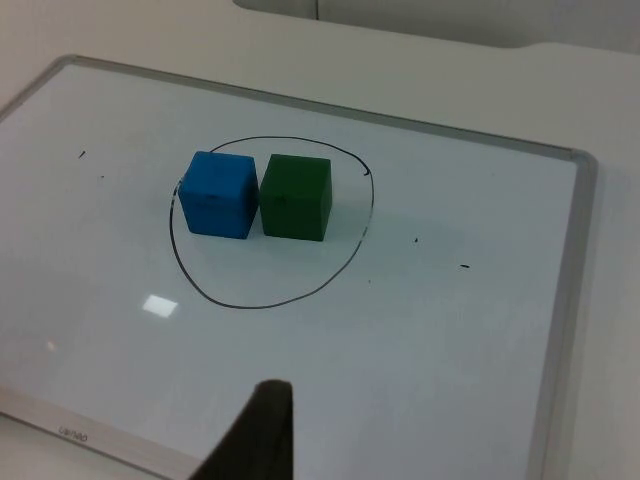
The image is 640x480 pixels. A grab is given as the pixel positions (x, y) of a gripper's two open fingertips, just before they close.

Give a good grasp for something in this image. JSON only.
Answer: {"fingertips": [[312, 244], [334, 172]]}

